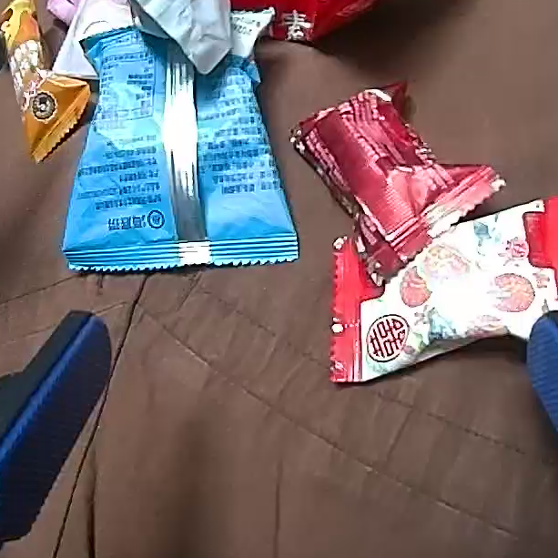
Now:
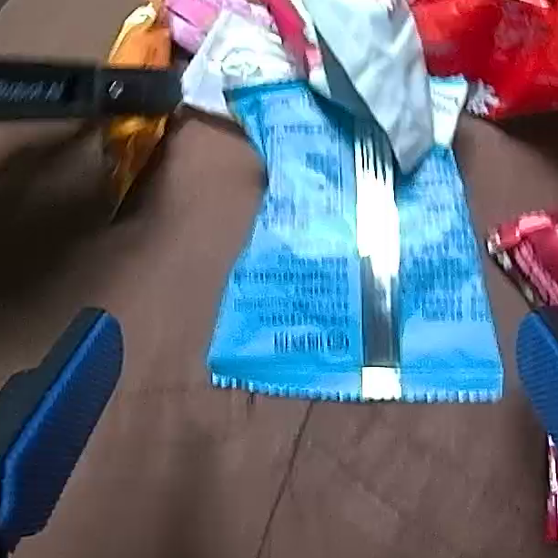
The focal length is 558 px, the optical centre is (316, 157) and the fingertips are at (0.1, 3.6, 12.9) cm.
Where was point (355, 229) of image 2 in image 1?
[162, 123]
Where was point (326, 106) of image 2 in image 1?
[147, 39]
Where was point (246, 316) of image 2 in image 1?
[86, 205]
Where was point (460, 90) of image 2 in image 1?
[265, 17]
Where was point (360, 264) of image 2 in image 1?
[169, 153]
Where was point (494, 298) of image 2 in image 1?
[286, 173]
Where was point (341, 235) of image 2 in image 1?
[151, 129]
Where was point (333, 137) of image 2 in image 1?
[151, 60]
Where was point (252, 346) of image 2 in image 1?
[92, 230]
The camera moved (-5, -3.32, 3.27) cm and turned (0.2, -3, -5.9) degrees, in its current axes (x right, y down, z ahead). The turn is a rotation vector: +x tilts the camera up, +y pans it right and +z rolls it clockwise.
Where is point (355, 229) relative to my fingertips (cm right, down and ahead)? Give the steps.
In image 1: (162, 123)
Lens distortion: small
Without the rotation = (162, 123) rotated by (-0.2, 3, 5.9) degrees = (197, 111)
Disparity in x = 197 - 355 = -158 px
Pixels from centre = 197 - 316 = -119 px
Depth = (focal length * move right - pixels from centre * move ahead) / disparity = (558 * (-5) - (-119) * 3.27) / (-158) = (-2790 - (-389.13)) / (-158) = -2400.87 / (-158) = 15.2 cm
Right of the camera = (x - centre x) * depth / focal length = (355 - 316) * 15.2 / 558 = 1.1 cm
Down from the camera = (y - centre y) * depth / focal length = (229 - 157) * 15.2 / 558 = 2.0 cm
From the fingertips = (right, down, depth) - fingertips = (1.1, 2.0, 15.2) - (0.1, 3.6, 12.9) = (1.0, -1.6, 2.3) cm
Is that point where the fingertips would close? no
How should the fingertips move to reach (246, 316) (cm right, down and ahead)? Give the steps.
In image 1: (86, 205)
Lens distortion: too large to triangulate
Depth by eye: about 14.1 cm
Right of the camera = (x - centre x) * depth / focal length = (246 - 316) * 14.1 / 558 = -1.8 cm
Down from the camera = (y - centre y) * depth / focal length = (316 - 157) * 14.1 / 558 = 4.0 cm
From the fingertips = (right, down, depth) - fingertips = (-1.8, 4.0, 14.1) - (0.1, 3.6, 12.9) = (-1.9, 0.4, 1.2) cm
Is that point where the fingertips would close? maybe
